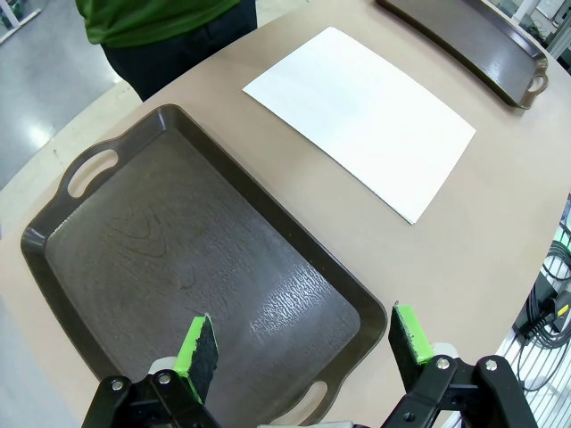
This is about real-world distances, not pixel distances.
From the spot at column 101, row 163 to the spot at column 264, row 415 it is 0.371 m.
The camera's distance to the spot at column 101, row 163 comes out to 0.381 m.
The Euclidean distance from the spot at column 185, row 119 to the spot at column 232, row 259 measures 0.190 m.
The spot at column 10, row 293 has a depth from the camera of 0.325 m.
